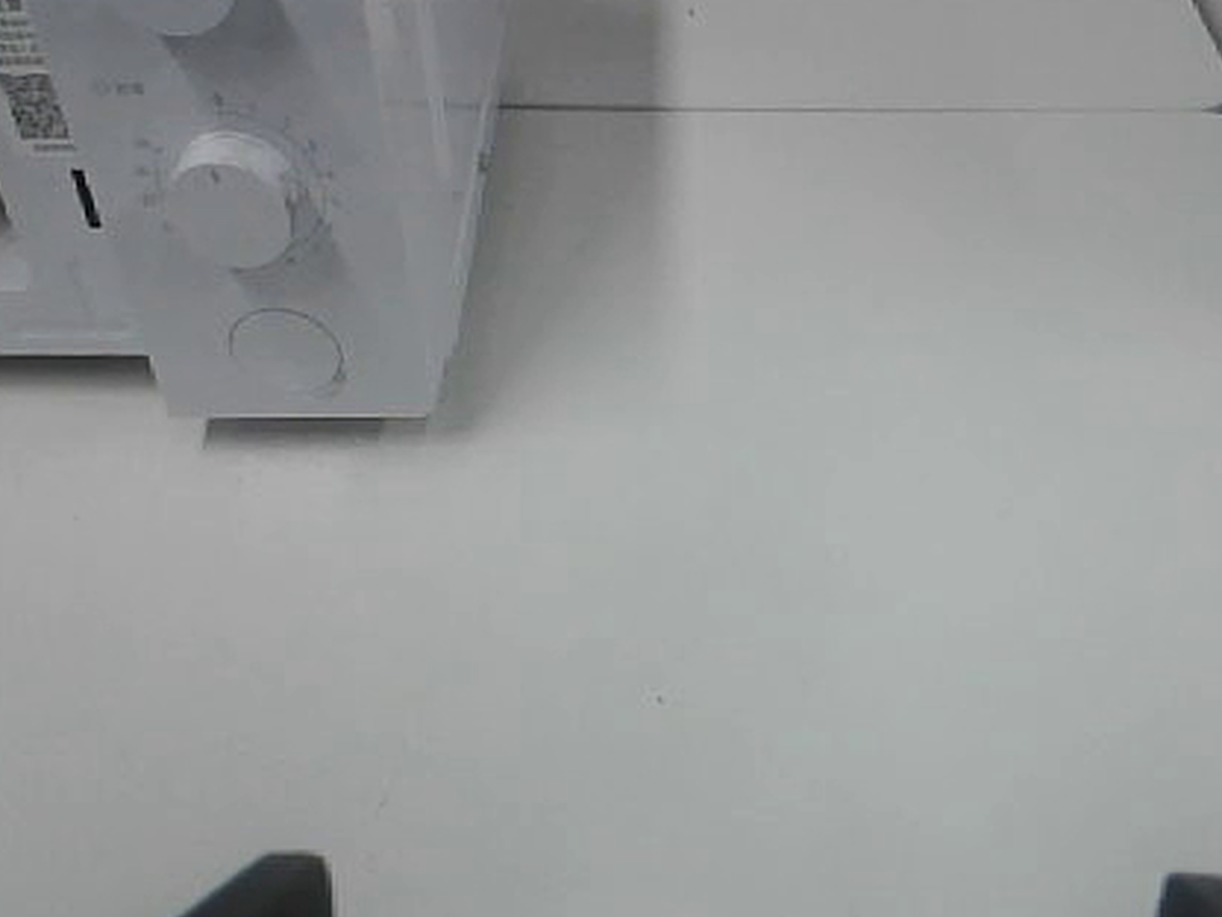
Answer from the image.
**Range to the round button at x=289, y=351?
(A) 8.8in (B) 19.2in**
B

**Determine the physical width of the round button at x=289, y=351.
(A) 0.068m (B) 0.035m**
B

